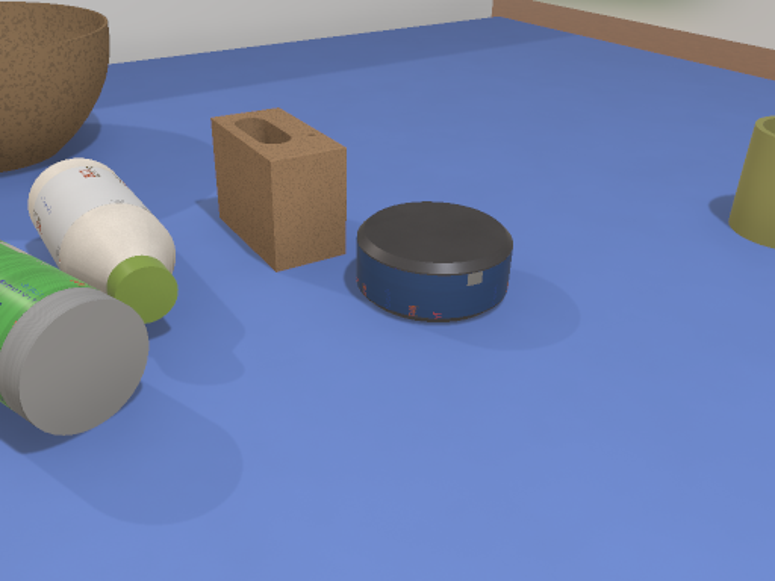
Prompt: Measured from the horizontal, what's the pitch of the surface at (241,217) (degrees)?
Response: 90

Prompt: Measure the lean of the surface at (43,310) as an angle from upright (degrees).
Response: 73

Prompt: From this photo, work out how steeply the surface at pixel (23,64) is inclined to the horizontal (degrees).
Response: 87

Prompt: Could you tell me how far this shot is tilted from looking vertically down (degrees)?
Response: 60

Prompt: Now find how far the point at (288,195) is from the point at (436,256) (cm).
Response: 9.4

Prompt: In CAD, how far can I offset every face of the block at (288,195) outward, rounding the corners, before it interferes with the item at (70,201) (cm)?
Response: 5.6

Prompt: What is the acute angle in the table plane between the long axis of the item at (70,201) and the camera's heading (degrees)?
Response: 35

